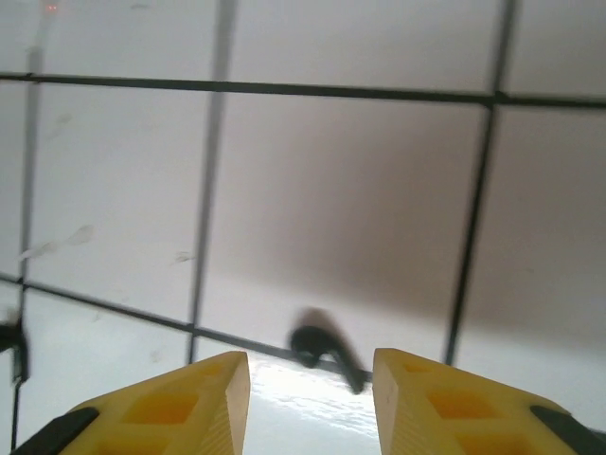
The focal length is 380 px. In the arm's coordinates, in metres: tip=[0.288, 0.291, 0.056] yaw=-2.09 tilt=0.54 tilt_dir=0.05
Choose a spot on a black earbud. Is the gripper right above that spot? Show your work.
Black earbud: at (321, 346)
Where the gripper would land: (349, 323)
Offset right in the image ≈ -0.011 m
Offset up in the image ≈ -0.010 m
Image right, in the arm's axes = (cos(yaw), sin(yaw)) = (cos(-2.09), sin(-2.09)) = (-0.496, -0.868)
Image up, in the arm's axes = (-sin(yaw), cos(yaw)) = (0.868, -0.496)
Move = offset right × image right + offset up × image up = -0.011 × (-0.496, -0.868) + (-0.010) × (0.868, -0.496) = (-0.003, 0.015) m
Goal = tip + move = (0.288, 0.291) + (-0.003, 0.015) = (0.285, 0.306) m
Distance to move = √((-0.003)² + 0.015²) = 0.015 m
Lined up (within 0.02 m)? 0.015 < 0.02, so yes
